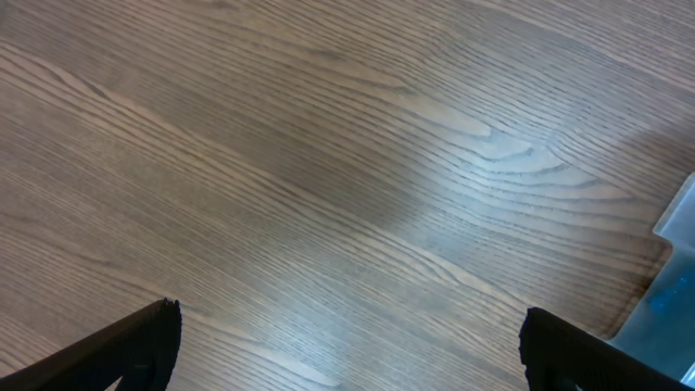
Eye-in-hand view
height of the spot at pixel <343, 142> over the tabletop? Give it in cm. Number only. 0.0
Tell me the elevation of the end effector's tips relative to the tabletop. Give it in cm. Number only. 23.3
